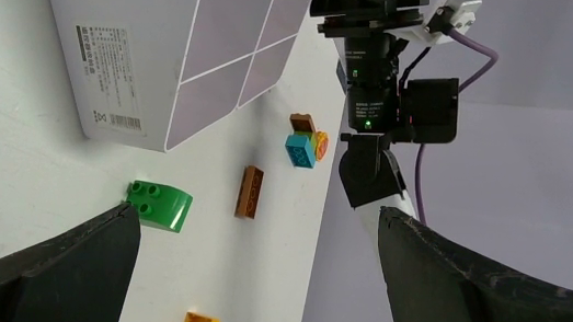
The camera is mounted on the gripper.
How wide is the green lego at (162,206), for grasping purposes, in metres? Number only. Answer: 0.03
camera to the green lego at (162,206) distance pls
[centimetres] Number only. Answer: 34
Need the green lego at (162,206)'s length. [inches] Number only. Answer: 2
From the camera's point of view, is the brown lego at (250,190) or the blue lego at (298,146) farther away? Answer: blue lego
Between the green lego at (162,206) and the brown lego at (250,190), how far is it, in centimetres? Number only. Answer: 21
